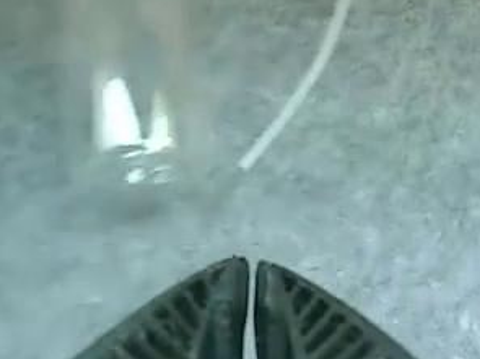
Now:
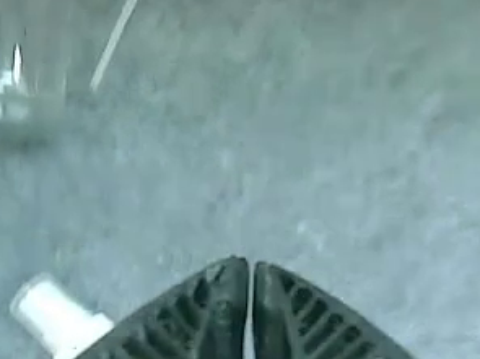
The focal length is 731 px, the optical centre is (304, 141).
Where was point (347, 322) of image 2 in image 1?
on the gripper
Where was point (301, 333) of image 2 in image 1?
on the gripper
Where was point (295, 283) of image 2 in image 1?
on the gripper
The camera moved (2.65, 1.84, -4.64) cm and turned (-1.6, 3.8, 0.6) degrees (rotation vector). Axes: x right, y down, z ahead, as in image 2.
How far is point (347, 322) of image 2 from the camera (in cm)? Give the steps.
Same point in image 1: it moves with the camera, so can't triangulate
Depth by eye: about 11.0 cm
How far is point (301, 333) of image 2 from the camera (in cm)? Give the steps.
Same point in image 1: it moves with the camera, so can't triangulate
Depth by eye: about 10.9 cm
